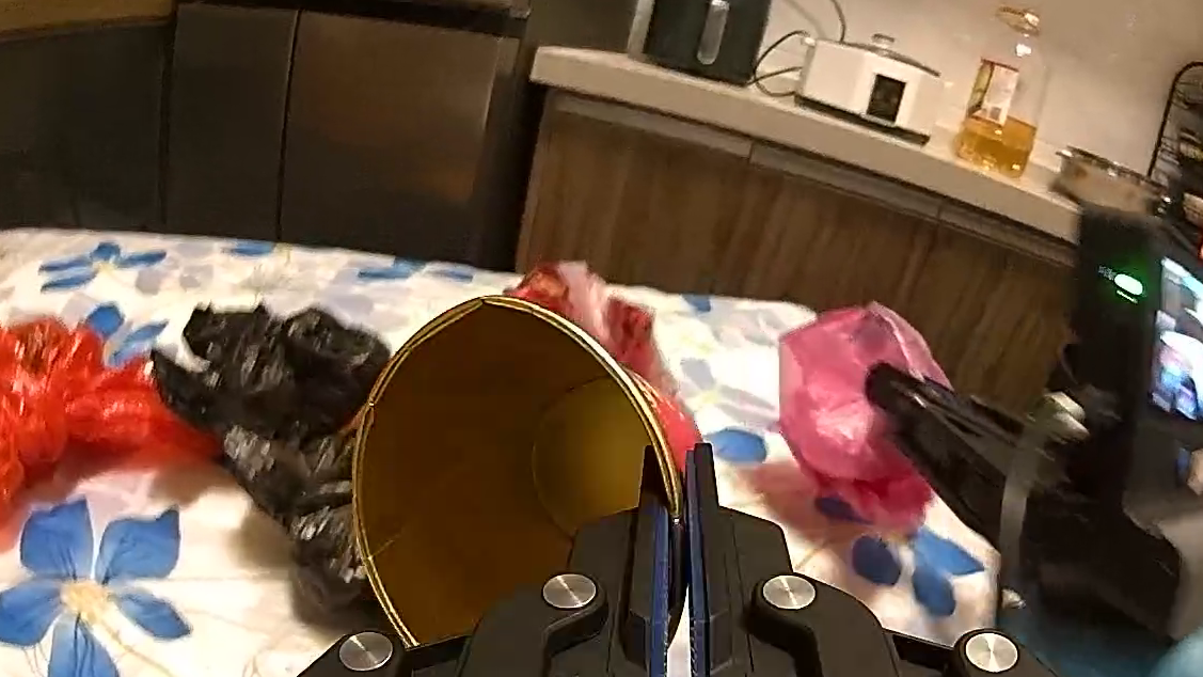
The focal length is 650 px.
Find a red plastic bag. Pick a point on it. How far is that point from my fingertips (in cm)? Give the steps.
Where the fingertips would meet: at (677, 476), depth ≈ 13.1 cm
Red plastic bag: at (836, 434), depth ≈ 28.0 cm
Forward = object depth - fingertip depth = 28.0 - 13.1 = 14.9 cm
Right of the fingertips ≈ 7.0 cm
Down from the fingertips ≈ 2.2 cm
Distance = √(forward² + right² + down²) = √(14.9² + 7.0² + 2.2²) = 16.6 cm
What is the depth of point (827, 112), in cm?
114.2
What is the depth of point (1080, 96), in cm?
128.6
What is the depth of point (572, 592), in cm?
8.1
